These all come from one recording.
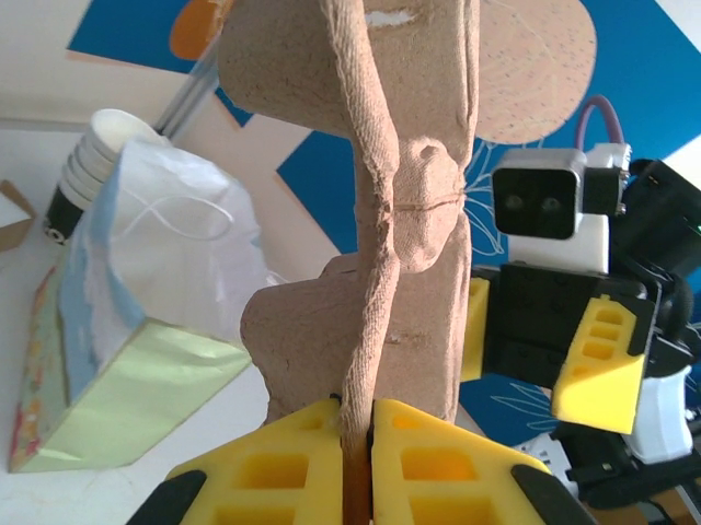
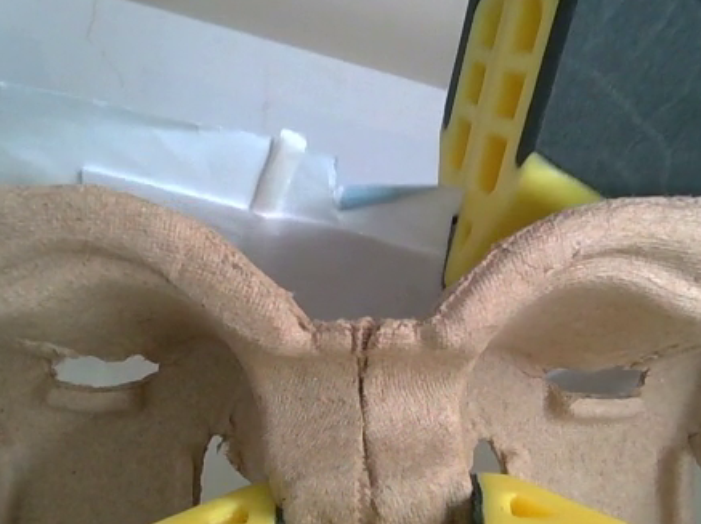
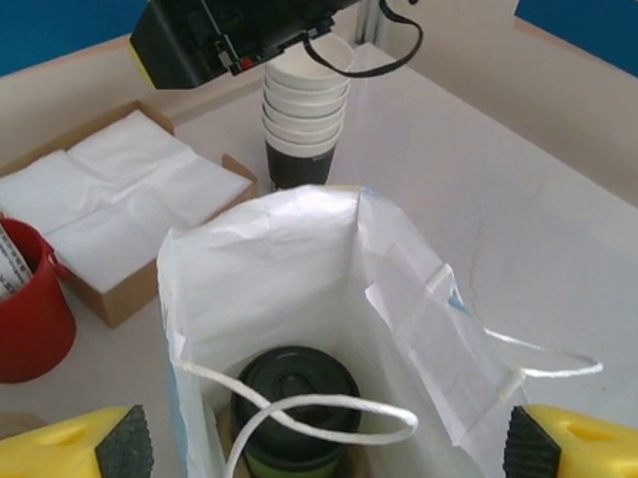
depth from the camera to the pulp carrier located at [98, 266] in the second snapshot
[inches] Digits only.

3.4

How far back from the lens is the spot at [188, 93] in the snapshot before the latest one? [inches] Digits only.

21.3

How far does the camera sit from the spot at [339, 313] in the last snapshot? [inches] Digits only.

15.5

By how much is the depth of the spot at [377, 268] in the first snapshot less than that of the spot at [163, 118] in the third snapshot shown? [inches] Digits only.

22.9

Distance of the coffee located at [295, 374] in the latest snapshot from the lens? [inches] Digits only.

15.2

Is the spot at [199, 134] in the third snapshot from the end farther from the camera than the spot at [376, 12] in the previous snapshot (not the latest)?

Yes

